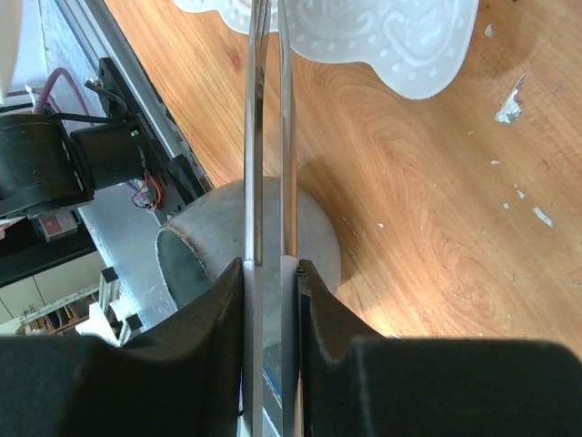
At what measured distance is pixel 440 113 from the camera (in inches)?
6.34

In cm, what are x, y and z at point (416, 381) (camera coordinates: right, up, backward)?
(1.0, -1.3, -3.2)

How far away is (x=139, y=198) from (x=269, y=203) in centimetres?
29.0

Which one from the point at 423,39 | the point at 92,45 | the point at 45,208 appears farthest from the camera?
the point at 92,45

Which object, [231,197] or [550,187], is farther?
[231,197]

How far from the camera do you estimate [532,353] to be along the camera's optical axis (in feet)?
0.111

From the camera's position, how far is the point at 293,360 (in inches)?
4.19

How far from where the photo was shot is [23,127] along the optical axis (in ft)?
1.079

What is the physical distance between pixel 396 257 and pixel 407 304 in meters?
0.028

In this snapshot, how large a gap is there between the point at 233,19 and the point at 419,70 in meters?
0.116

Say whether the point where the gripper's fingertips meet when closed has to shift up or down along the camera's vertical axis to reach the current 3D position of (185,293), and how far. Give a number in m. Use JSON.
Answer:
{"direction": "down", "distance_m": 0.028}

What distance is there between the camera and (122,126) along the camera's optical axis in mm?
402

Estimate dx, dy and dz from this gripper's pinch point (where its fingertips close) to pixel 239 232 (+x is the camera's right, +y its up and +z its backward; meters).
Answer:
(-0.019, 0.012, -0.042)

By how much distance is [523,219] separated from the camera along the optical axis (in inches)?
5.94

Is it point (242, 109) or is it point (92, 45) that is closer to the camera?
point (242, 109)

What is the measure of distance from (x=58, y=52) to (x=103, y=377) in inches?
25.84

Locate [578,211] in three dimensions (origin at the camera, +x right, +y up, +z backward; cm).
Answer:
(10.1, 0.2, -13.6)

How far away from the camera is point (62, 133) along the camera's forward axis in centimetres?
36.1

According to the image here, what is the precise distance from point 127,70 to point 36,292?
402.5 centimetres

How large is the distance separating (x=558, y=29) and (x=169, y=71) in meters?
0.288

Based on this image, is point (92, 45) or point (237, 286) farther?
point (92, 45)

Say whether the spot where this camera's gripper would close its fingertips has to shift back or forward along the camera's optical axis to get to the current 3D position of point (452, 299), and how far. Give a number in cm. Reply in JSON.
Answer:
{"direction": "forward", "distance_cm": 4.1}

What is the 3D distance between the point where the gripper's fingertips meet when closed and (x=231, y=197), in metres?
0.071

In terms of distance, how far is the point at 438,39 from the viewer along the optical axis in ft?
0.426

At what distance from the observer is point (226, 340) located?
8.9 centimetres

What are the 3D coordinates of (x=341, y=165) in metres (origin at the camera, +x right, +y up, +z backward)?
(0.028, 0.029, -0.216)

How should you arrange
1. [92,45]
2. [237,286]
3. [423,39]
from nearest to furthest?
[237,286] < [423,39] < [92,45]
